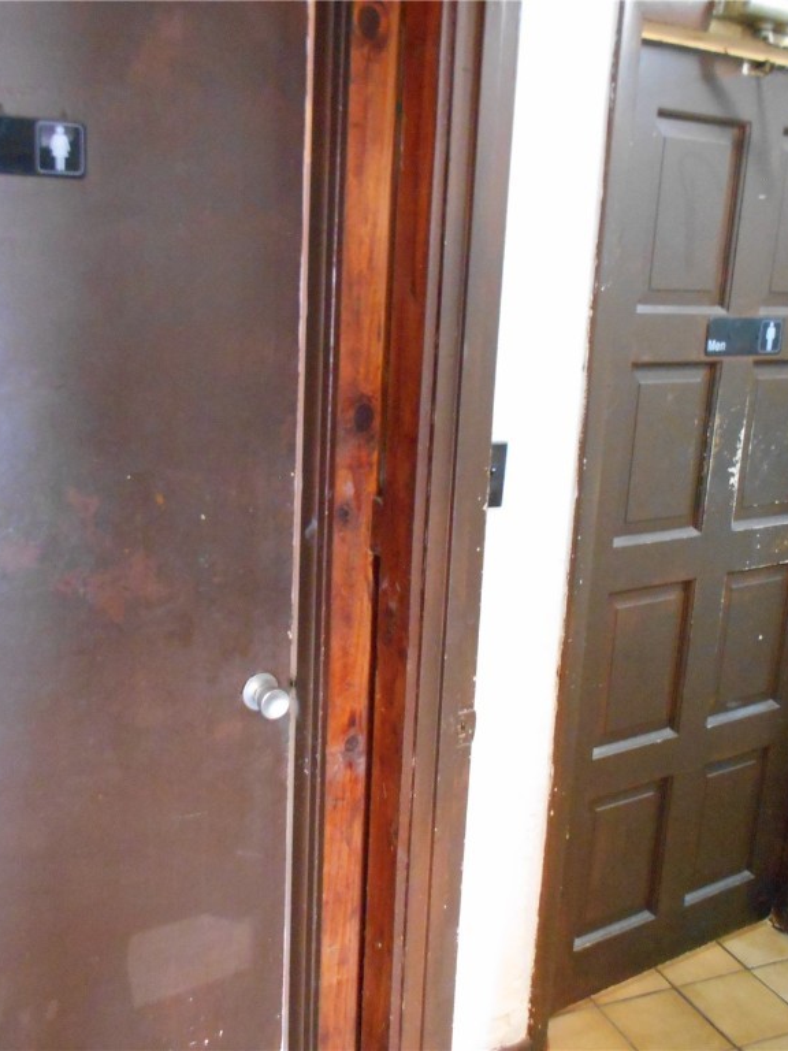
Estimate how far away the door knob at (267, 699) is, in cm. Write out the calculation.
Endpoints: (244, 683), (290, 709)
Physical size ≈ 9.1 cm
Apparent size = √((290 - 244)² + (709 - 683)²) = 53 px
Focal length ≈ 1050 px
Distance = focal length · physical size / apparent size = 1050 · 9.1 / 53 = 180.3 cm
